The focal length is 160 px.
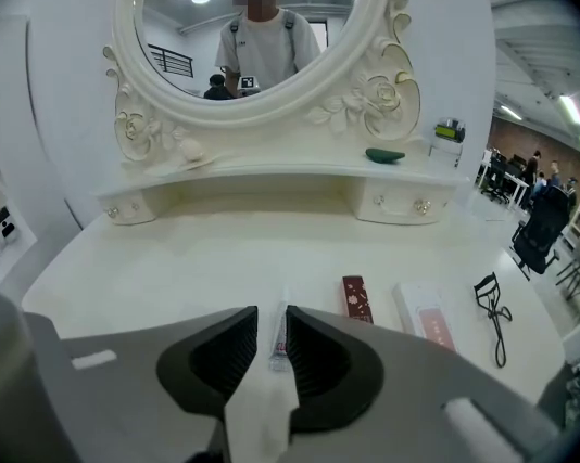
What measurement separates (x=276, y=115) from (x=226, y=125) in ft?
0.299

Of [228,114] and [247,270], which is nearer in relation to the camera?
[247,270]

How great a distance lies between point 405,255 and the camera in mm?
191

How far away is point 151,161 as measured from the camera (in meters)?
0.286

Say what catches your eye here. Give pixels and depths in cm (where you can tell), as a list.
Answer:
- pink-and-white box (427, 317)
- eyelash curler (494, 310)
- thin white tube (280, 337): 12.3 cm
- dark red slim case (356, 296): 13.3 cm

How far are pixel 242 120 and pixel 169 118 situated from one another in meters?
0.160

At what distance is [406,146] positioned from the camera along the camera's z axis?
263mm

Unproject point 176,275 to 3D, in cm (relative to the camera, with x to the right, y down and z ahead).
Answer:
(-13.8, 5.6, 17.0)

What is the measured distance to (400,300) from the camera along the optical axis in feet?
0.455

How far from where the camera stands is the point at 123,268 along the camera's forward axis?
171mm

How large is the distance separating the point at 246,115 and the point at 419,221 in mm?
336

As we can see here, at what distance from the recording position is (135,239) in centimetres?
22.4

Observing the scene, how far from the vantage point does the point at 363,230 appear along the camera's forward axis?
0.233m

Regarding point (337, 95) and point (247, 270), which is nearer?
point (247, 270)

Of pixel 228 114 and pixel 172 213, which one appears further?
pixel 172 213

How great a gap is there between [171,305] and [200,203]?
0.234m

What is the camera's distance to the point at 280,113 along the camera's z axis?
23.8 centimetres

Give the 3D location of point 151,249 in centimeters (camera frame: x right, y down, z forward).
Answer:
(-21.4, 3.1, 20.4)
